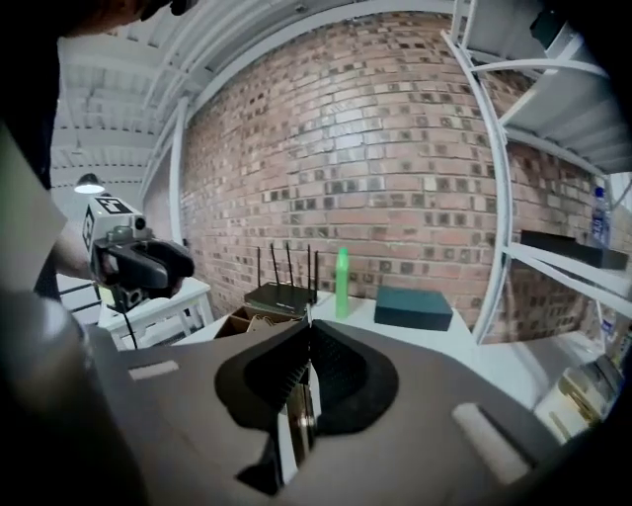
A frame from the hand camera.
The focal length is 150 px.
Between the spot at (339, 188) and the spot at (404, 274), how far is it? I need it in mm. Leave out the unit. 414
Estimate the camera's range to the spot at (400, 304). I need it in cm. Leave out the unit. 40.2
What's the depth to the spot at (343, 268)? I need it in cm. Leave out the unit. 43.3
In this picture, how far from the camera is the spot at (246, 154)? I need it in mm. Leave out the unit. 748
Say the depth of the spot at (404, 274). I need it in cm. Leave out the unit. 50.3
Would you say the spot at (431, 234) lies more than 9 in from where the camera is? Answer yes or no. Yes.
